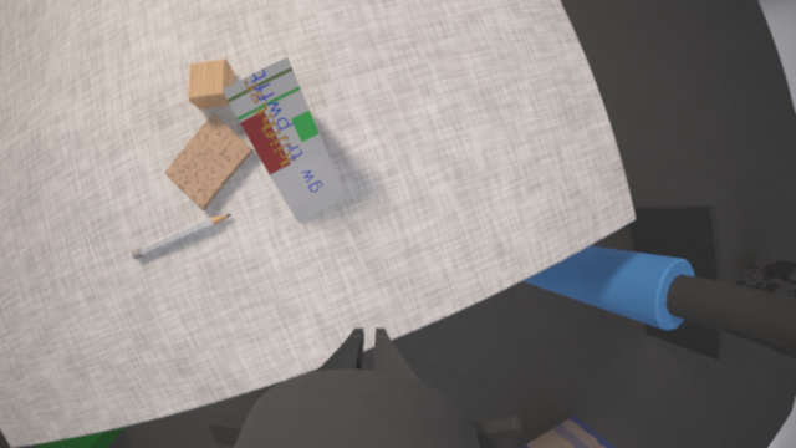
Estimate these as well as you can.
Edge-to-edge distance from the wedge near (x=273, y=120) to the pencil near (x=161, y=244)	4 cm
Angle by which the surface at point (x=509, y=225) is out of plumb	90 deg
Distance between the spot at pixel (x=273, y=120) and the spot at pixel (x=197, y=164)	9 cm
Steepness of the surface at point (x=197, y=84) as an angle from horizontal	0 deg
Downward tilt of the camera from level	79 deg
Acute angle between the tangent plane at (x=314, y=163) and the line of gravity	48 deg
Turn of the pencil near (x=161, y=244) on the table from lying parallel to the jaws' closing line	20 deg
